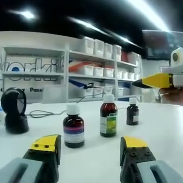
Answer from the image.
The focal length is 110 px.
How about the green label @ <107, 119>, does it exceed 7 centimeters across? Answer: No.
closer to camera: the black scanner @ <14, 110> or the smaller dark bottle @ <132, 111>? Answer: black scanner
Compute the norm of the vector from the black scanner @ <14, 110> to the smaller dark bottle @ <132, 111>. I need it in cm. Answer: 39.3
